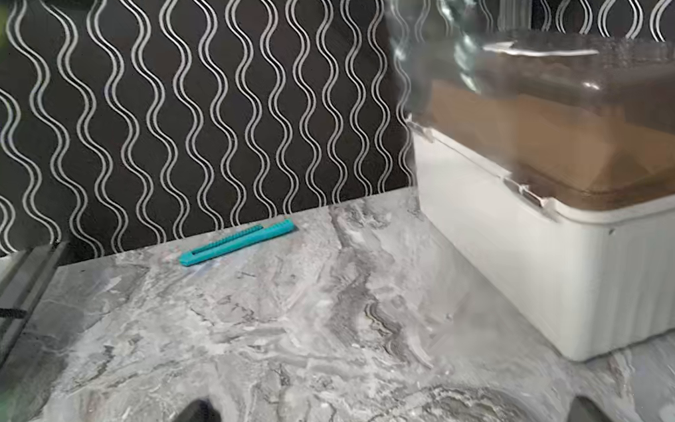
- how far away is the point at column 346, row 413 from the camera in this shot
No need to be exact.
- approximately 35 cm
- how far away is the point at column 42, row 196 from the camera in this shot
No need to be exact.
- approximately 65 cm
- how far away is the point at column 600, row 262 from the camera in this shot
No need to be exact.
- approximately 30 cm
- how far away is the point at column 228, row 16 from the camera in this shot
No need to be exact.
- approximately 63 cm
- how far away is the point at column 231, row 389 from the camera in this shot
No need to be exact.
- approximately 39 cm
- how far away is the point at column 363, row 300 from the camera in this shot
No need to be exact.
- approximately 47 cm
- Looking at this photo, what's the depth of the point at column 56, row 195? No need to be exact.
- approximately 66 cm
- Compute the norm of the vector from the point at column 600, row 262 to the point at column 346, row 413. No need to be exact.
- approximately 21 cm
